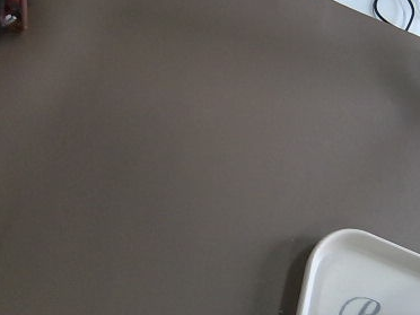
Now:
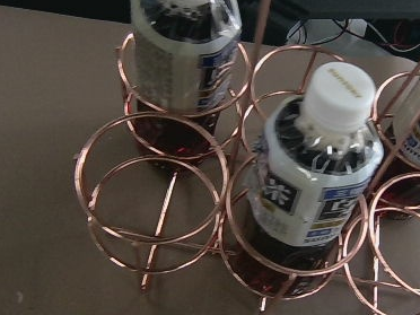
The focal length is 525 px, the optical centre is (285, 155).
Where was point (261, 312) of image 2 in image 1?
out of view
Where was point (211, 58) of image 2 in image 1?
out of view
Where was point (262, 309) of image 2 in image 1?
out of view
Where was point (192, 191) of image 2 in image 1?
out of view
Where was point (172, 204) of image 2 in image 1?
out of view
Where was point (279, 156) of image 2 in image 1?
out of view
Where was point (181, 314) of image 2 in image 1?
out of view
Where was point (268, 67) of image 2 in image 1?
out of view
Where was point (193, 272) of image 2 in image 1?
out of view
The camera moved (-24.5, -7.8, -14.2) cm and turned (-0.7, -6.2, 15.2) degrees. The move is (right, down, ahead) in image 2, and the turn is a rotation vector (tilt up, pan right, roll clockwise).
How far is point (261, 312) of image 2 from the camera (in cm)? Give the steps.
Same point in image 1: out of view, so can't triangulate
Depth by eye ~ 39.6 cm
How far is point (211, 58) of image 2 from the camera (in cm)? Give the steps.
Same point in image 1: out of view, so can't triangulate
Depth by eye ~ 32.4 cm
